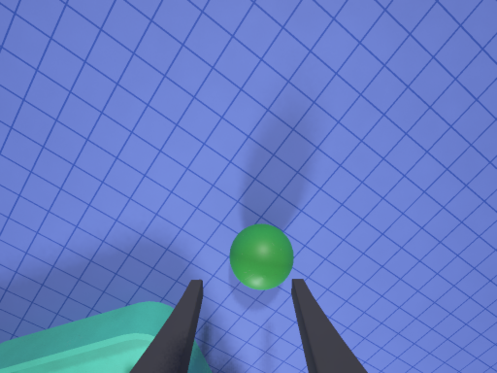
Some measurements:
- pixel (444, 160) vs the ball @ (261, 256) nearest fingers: ball @ (261, 256)
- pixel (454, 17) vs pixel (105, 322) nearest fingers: pixel (105, 322)
